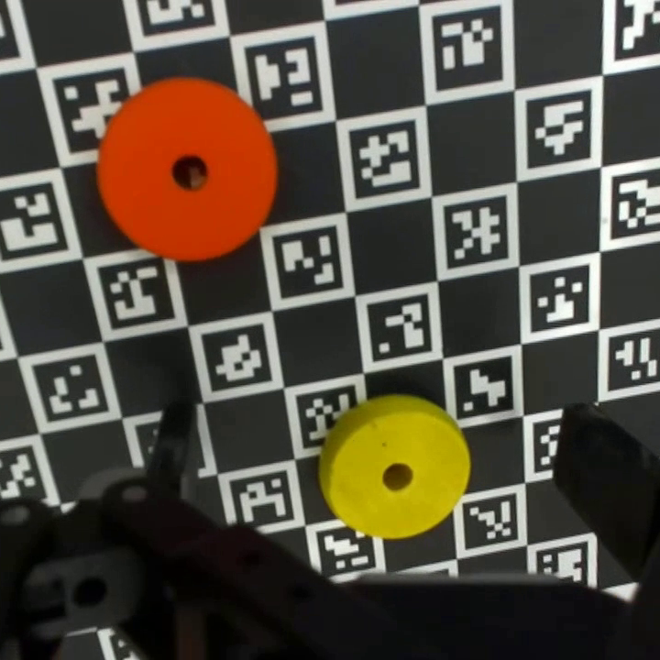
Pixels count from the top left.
What horizontal direction, left or right, takes the round orange block near (187, 170) to the round yellow block near (394, 459) in this picture? right
Toward which side of the frame must the checkered board near (512, 262) be moved to get to the round yellow block near (394, 459)? Say left or right. left
Is the round yellow block near (394, 459) too wide for the jaws at an opening of 0.67 inches? yes
